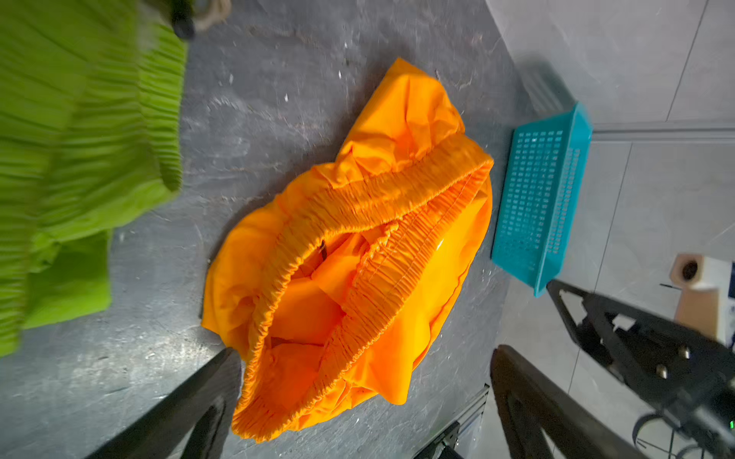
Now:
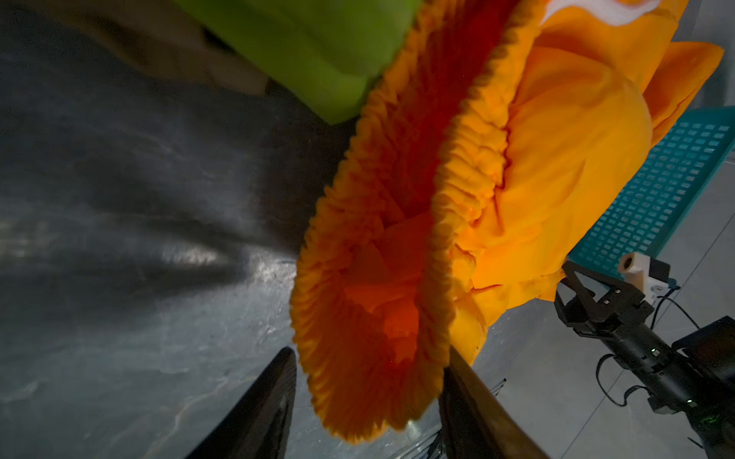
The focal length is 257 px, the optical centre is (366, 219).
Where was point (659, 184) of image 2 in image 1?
[533, 180]
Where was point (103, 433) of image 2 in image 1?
out of view
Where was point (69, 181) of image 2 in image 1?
out of view
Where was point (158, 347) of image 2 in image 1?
out of view
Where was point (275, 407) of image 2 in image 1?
on the gripper
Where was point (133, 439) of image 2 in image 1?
out of view
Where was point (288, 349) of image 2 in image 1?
on the gripper
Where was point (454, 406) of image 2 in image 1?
on the gripper
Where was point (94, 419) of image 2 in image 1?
out of view
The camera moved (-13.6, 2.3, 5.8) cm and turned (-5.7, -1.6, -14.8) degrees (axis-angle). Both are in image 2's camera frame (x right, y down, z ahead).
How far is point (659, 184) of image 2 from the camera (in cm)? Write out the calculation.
In image 1: (533, 180)
Lens distortion: small
Corrected for the turn = (533, 180) rotated by (5.7, 1.6, 14.8) degrees = (553, 199)
Shift in x = 553 - 659 = -106 px
Pixels from centre = 553 - 366 = 187 px
Depth = (focal length * move right - pixels from centre * move ahead) / shift = (257 * (-13.6) - 187 * 5.8) / (-106) = (-3495.2 - 1084.6) / (-106) = -4579.8 / (-106) = 43.2 cm
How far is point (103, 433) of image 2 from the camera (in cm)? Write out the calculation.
In image 1: out of view, so can't triangulate
Estimated depth ~ 9.3 cm
